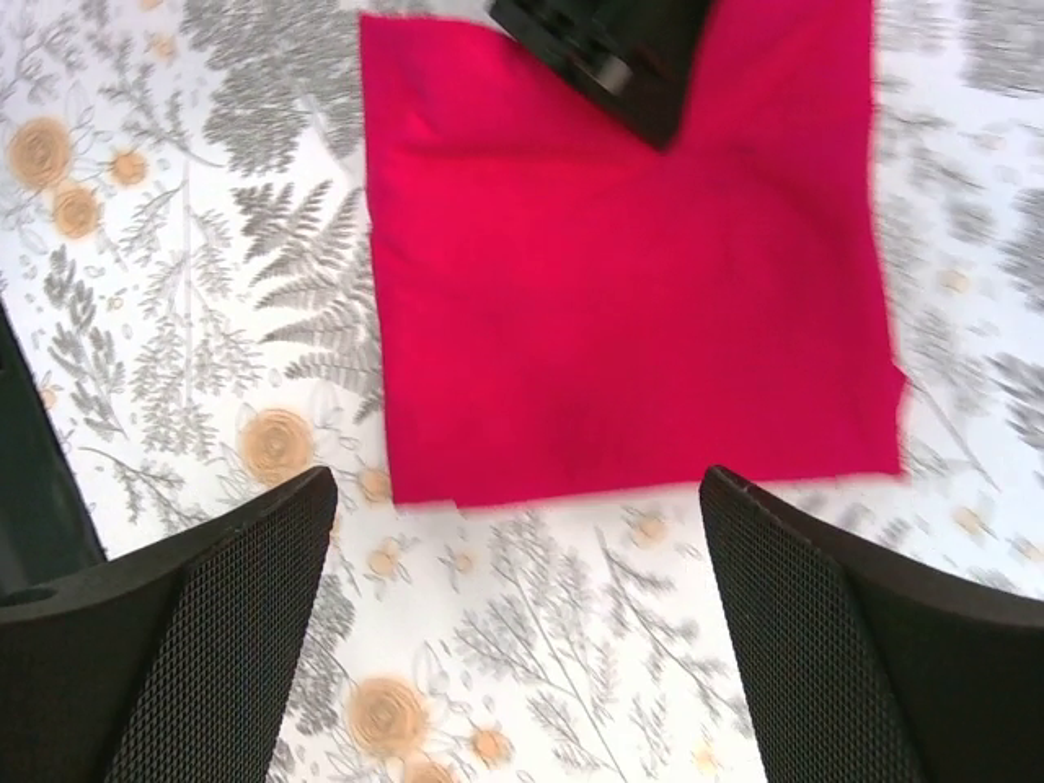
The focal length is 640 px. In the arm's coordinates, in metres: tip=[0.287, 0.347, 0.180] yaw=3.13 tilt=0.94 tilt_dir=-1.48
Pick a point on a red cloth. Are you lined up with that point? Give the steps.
Red cloth: pixel (614, 314)
Spot straight below the gripper: (562, 461)
Offset right in the image ≈ 0.024 m
Offset up in the image ≈ 0.067 m
Image right, in the arm's axes = (cos(yaw), sin(yaw)) = (cos(3.13), sin(3.13)) = (-1.000, 0.012)
Image up, in the arm's axes = (-sin(yaw), cos(yaw)) = (-0.012, -1.000)
Move = offset right × image right + offset up × image up = 0.024 × (-1.000, 0.012) + 0.067 × (-0.012, -1.000) = (-0.025, -0.067) m
New position = tip + move = (0.287, 0.347) + (-0.025, -0.067) = (0.262, 0.280) m
Length of the move = √((-0.025)² + (-0.067)²) = 0.072 m
Lined up (within 0.02 m)? 0.072 ≥ 0.02, so no
